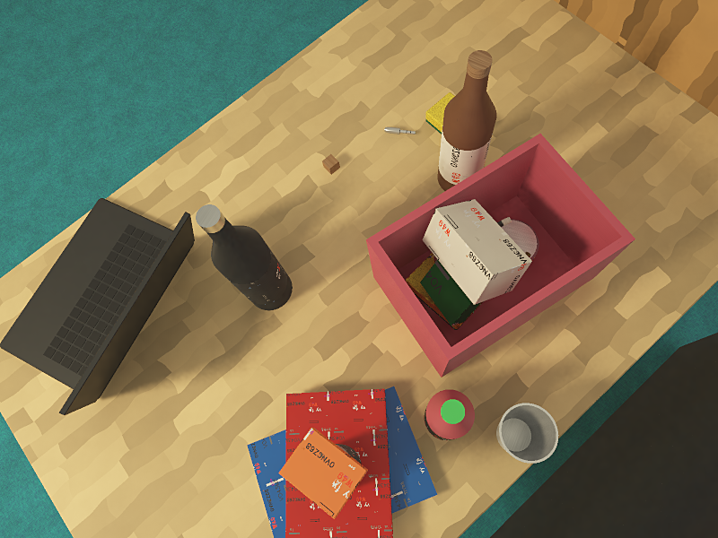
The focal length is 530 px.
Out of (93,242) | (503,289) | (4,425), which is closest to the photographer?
(503,289)

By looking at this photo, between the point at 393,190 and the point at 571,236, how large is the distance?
309mm

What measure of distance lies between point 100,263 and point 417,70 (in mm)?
691

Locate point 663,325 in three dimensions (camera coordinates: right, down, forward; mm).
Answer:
(479, 88, 832)

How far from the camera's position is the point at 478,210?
30.23 inches

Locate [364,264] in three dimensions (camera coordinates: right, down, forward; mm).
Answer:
(10, -7, 910)

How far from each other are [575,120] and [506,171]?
10.85 inches

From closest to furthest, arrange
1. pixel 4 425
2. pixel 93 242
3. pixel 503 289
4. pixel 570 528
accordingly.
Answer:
1. pixel 503 289
2. pixel 93 242
3. pixel 570 528
4. pixel 4 425

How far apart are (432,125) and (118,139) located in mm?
1503

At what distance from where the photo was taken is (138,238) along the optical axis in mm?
951

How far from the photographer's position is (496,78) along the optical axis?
39.68 inches

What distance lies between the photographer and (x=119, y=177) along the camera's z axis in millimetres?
1973

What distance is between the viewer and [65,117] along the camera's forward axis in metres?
2.084

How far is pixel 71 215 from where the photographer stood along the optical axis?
1.937 m

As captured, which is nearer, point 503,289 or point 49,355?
point 503,289

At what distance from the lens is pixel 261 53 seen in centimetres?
210.1

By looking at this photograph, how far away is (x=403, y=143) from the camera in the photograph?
3.217 feet

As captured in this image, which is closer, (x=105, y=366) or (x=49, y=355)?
(x=105, y=366)

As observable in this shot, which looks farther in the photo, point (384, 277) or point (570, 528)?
point (570, 528)

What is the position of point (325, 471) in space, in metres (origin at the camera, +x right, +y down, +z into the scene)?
(-0.040, 0.241, 0.632)

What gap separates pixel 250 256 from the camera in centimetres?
71.1

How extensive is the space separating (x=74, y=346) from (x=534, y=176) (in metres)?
0.808

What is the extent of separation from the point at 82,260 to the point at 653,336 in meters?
0.971
